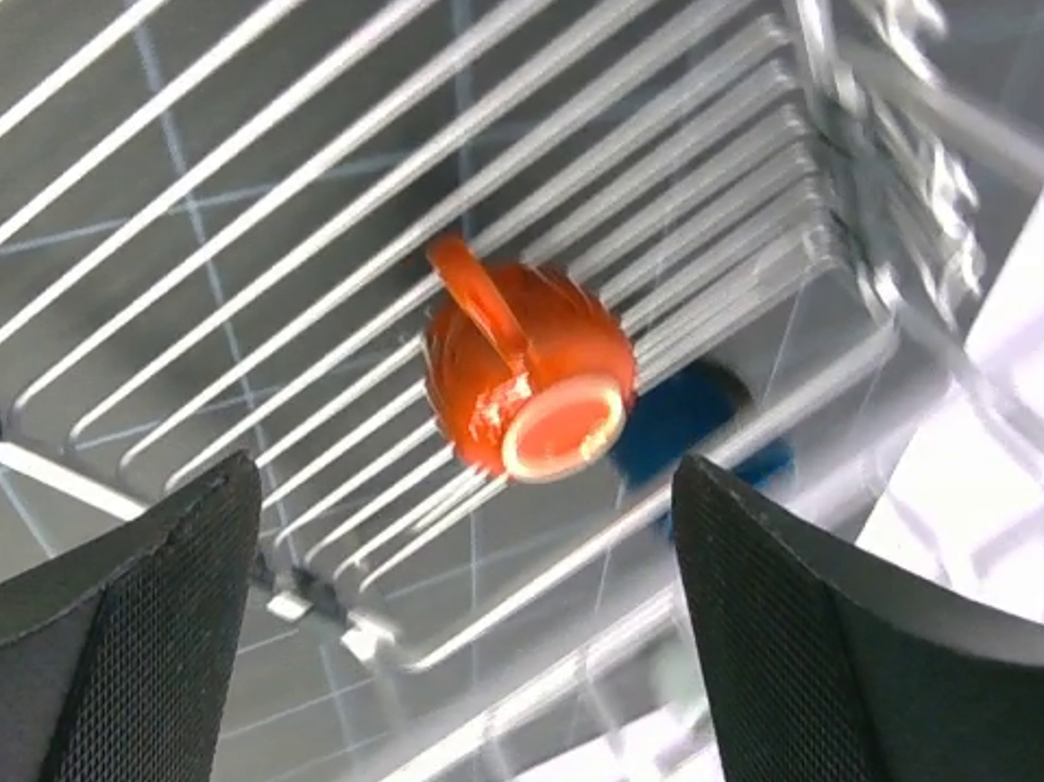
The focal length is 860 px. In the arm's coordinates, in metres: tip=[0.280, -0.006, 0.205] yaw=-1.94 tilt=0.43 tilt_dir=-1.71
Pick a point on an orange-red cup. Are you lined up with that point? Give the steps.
Orange-red cup: pixel (532, 364)
Where the gripper would land: (219, 38)
Error right in the image ≈ 0.071 m
Error up in the image ≈ -0.093 m
Image right, in the arm's axes = (cos(yaw), sin(yaw)) = (cos(-1.94), sin(-1.94)) = (-0.361, -0.933)
Image up, in the arm's axes = (-sin(yaw), cos(yaw)) = (0.933, -0.361)
Move = error right × image right + error up × image up = 0.071 × (-0.361, -0.933) + (-0.093) × (0.933, -0.361) = (-0.112, -0.033) m
Goal = tip + move = (0.280, -0.006) + (-0.112, -0.033) = (0.168, -0.039) m
Distance to move = √((-0.112)² + (-0.033)²) = 0.117 m
Lined up (within 0.02 m)? 0.117 ≥ 0.02, so no
